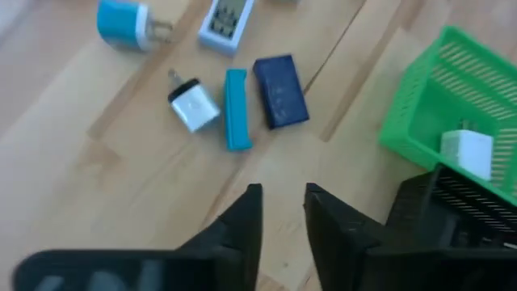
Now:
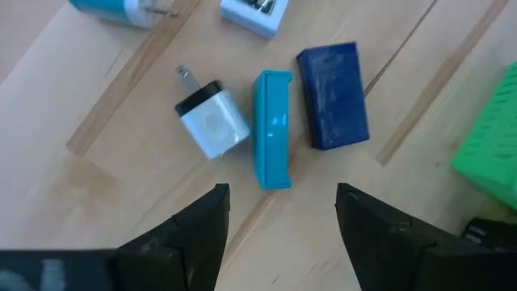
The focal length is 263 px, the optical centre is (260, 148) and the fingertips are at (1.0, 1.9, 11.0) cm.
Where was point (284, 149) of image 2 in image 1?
[244, 120]
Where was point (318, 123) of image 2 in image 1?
[270, 108]
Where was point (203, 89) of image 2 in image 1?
[186, 82]
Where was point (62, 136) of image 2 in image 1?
[84, 126]
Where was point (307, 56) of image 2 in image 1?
[258, 64]
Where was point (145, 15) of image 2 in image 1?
[148, 42]
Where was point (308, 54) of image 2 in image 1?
[259, 62]
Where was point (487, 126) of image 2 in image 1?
[406, 106]
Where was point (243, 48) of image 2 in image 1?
[215, 63]
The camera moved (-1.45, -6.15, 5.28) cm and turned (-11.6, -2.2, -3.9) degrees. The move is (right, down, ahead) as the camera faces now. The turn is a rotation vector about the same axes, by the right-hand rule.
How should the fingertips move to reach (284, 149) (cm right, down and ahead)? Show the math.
Match in image 1: (244, 120)
Lens distortion: small
With the camera's turn undone = (244, 120) rotated by (11.6, 2.2, 3.9) degrees = (258, 64)
Disparity in y = 64 - 149 = -85 px
Pixels from centre = 64 - 148 = -84 px
Depth = (focal length * move down - pixels from centre * move ahead) / disparity = (263 * (-6.15) - (-84) * 5.28) / (-85) = (-1617.45 - (-443.52)) / (-85) = -1173.93 / (-85) = 13.8 cm
Right of the camera = (x - centre x) * depth / focal length = (284 - 260) * 13.8 / 263 = 1.3 cm
Down from the camera = (y - centre y) * depth / focal length = (149 - 148) * 13.8 / 263 = 0.1 cm
Offset = (right, down, depth) - fingertips = (1.3, 0.1, 13.8) - (1.0, 1.9, 11.0) = (0.3, -1.8, 2.8) cm
Between the fingers? no
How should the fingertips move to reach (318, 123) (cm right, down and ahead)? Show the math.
Match in image 1: (270, 108)
Lens distortion: small
With the camera's turn undone = (270, 108) rotated by (11.6, 2.2, 3.9) degrees = (286, 52)
Disparity in y = 52 - 123 = -71 px
Pixels from centre = 52 - 148 = -96 px
Depth = (focal length * move down - pixels from centre * move ahead) / disparity = (263 * (-6.15) - (-96) * 5.28) / (-71) = (-1617.45 - (-506.88)) / (-71) = -1110.57 / (-71) = 15.6 cm
Right of the camera = (x - centre x) * depth / focal length = (318 - 260) * 15.6 / 263 = 3.4 cm
Down from the camera = (y - centre y) * depth / focal length = (123 - 148) * 15.6 / 263 = -1.5 cm
Offset = (right, down, depth) - fingertips = (3.4, -1.5, 15.6) - (1.0, 1.9, 11.0) = (2.4, -3.4, 4.6) cm
Between the fingers? no
